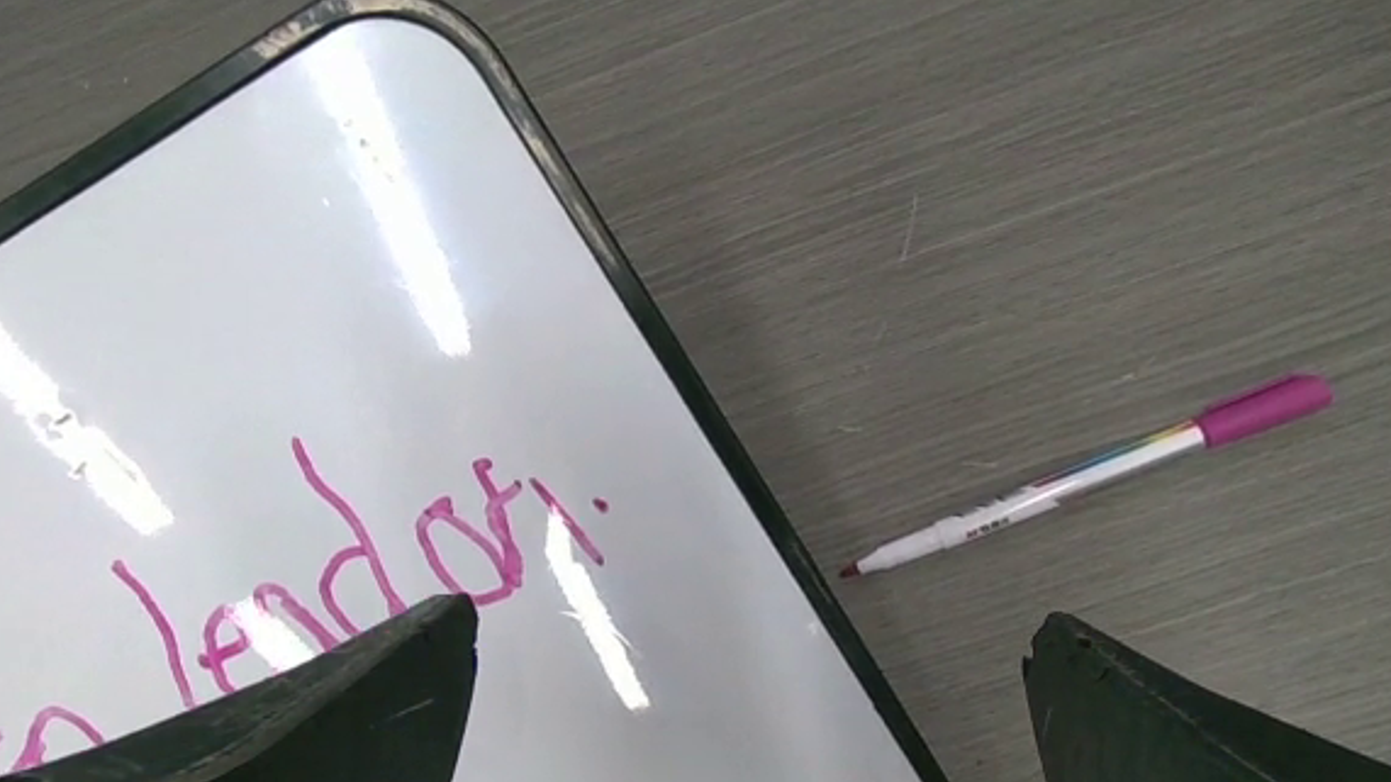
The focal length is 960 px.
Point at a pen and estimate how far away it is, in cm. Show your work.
Position in the image: (1090, 476)
Edges: (844, 568), (1326, 384)
Size in pixels = √((1326 − 844)² + (568 − 384)²) = 516 px
True size ≈ 16.7 cm
Distance = focal length × true size / size in pixels = 960 × 16.7 / 516 = 31.1 cm
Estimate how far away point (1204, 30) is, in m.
0.353
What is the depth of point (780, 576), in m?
0.217
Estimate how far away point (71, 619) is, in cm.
20.2
